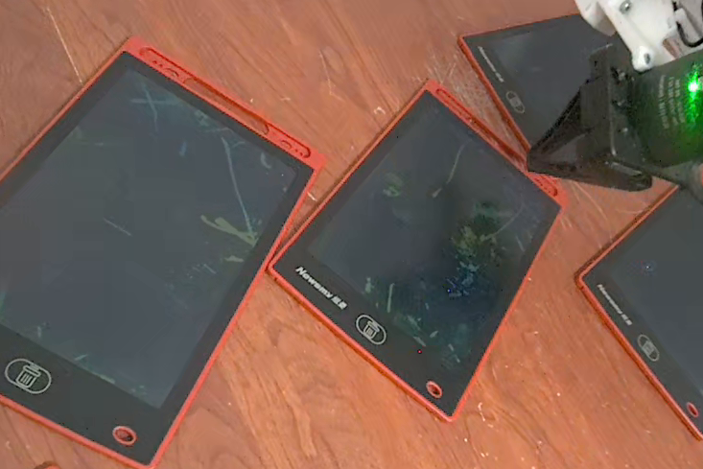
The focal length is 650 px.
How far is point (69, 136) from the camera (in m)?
0.373
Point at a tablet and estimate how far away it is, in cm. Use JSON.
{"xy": [75, 298], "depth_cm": 33.6}
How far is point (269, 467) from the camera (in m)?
0.341
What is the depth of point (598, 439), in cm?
43.2
